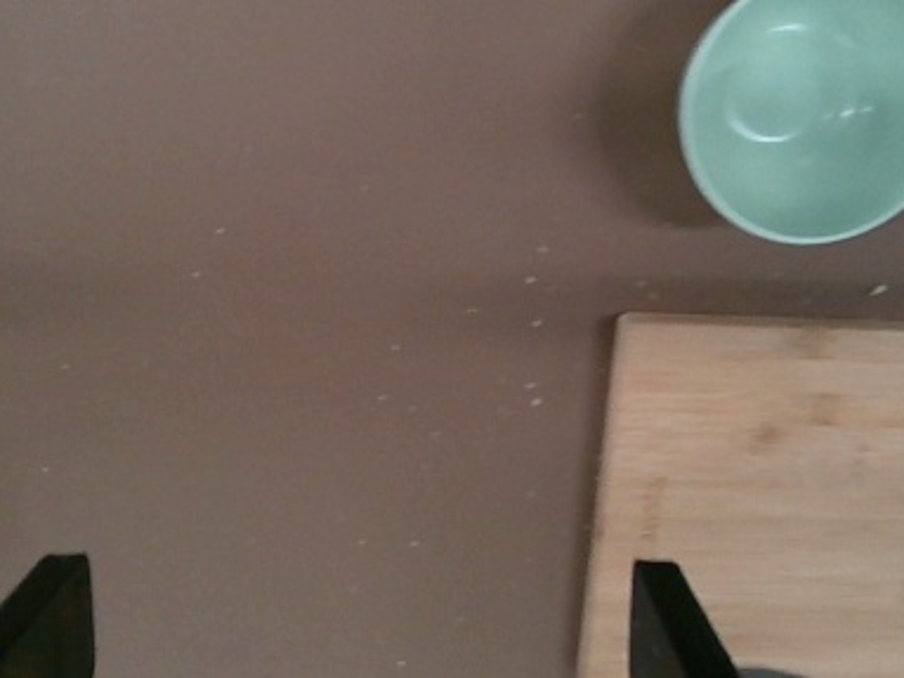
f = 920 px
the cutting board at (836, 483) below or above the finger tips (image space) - above
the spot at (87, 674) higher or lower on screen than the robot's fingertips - lower
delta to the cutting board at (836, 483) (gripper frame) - 0.23 metres to the right, 0.10 metres down, 0.31 metres forward
